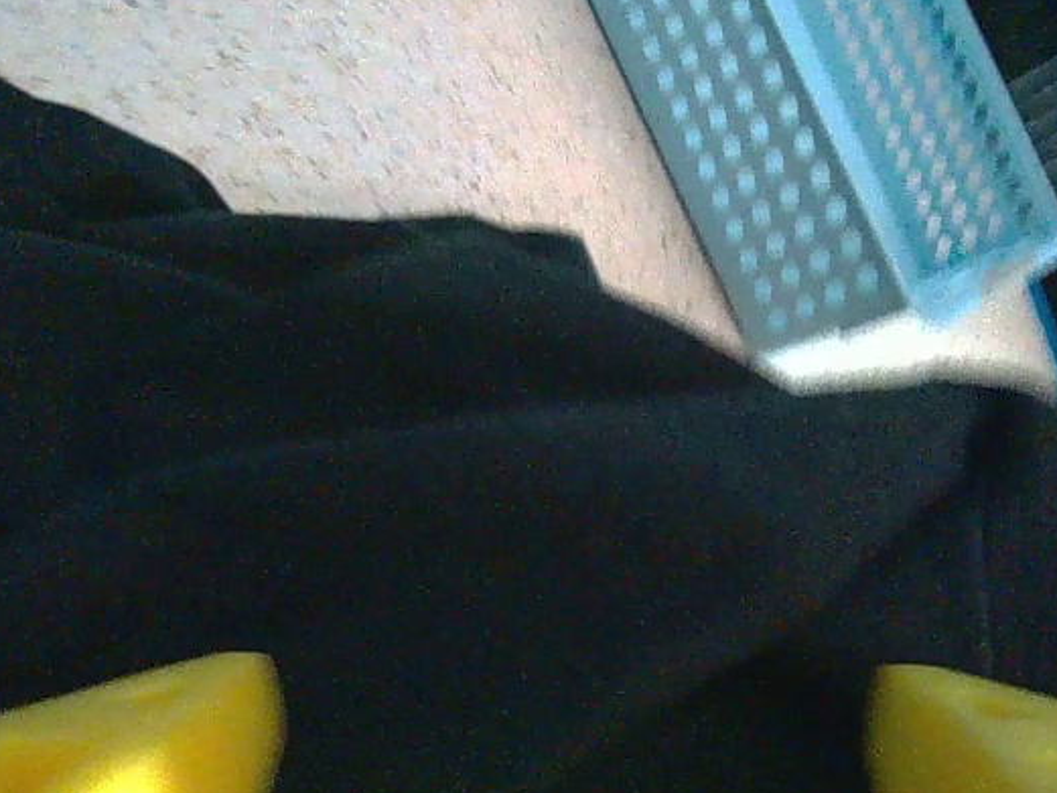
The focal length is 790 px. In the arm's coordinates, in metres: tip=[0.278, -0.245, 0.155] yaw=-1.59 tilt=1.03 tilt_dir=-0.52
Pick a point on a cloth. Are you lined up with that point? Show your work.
Cloth: pixel (575, 587)
Spot straight below the gripper: (546, 705)
Error right in the image ≈ 0.003 m
Error up in the image ≈ 0.015 m
Image right, in the arm's axes = (cos(yaw), sin(yaw)) = (cos(-1.59), sin(-1.59)) = (-0.019, -1.000)
Image up, in the arm's axes = (-sin(yaw), cos(yaw)) = (1.000, -0.019)
Move = error right * image right + error up * image up = 0.003 * (-0.019, -1.000) + 0.015 * (1.000, -0.019) = (0.015, -0.003) m
Target = tip + move = (0.278, -0.245) + (0.015, -0.003) = (0.293, -0.248) m
Distance to move = sqrt(0.015^2 + (-0.003)^2) = 0.015 m
Lined up (within 0.02 m)? 0.015 < 0.02, so yes
